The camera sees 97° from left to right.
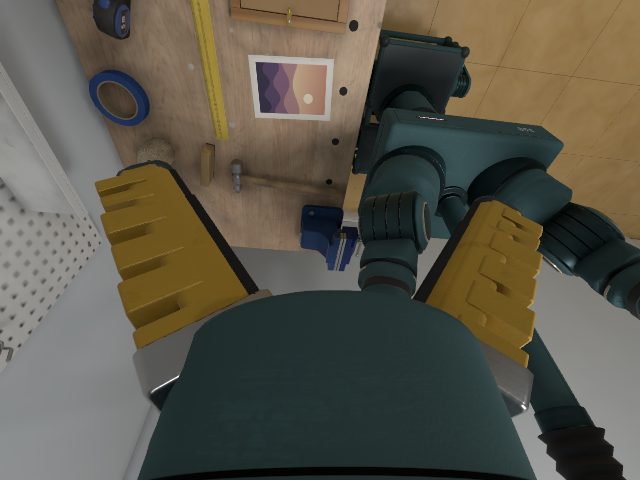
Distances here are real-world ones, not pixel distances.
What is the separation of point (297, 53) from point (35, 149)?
0.481 meters

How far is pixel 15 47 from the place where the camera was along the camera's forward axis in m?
0.476

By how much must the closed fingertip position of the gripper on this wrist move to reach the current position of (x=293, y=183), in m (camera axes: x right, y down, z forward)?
(-0.077, -0.146, 0.680)

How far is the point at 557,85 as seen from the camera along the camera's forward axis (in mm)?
1439

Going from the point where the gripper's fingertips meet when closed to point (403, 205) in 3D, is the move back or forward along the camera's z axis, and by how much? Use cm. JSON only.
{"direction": "forward", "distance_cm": 35.5}

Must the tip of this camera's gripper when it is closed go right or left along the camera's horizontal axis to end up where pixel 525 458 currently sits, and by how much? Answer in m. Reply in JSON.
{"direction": "right", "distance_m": 0.027}

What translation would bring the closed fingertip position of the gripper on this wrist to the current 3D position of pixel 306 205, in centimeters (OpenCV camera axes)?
(-4.3, -9.2, 74.4)

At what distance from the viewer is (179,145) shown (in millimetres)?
734

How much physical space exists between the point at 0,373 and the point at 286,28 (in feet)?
2.601

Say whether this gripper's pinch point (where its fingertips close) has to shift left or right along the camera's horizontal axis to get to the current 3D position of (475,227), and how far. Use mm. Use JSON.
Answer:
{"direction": "right", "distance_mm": 49}

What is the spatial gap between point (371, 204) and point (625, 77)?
1.843 m

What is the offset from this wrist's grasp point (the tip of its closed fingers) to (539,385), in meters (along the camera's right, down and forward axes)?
(0.289, 0.206, 0.262)

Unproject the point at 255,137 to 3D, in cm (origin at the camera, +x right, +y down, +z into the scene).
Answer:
(-16.3, -25.8, 71.9)

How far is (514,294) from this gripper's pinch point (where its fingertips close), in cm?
7.0

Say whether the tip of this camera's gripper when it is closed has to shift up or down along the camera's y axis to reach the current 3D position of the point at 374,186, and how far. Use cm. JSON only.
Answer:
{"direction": "up", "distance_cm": 9.7}

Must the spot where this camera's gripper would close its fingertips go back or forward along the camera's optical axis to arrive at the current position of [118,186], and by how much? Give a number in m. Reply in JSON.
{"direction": "back", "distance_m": 0.031}

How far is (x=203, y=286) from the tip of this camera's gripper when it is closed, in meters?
0.064

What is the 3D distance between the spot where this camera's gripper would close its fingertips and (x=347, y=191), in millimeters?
1807

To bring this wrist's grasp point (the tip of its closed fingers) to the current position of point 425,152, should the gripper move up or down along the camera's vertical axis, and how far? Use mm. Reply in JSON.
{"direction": "up", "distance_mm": 166}

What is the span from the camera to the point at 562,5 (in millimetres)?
1220
